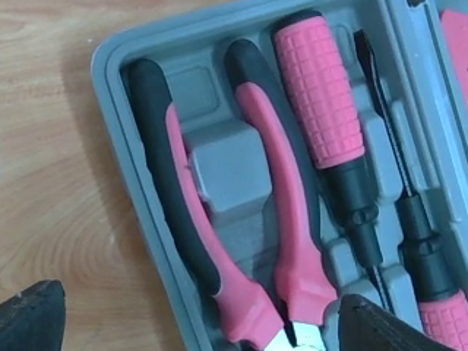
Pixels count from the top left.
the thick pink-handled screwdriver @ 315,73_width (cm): 1.8
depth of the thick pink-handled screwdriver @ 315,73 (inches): 8.1
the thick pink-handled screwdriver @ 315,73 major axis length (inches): 3.9
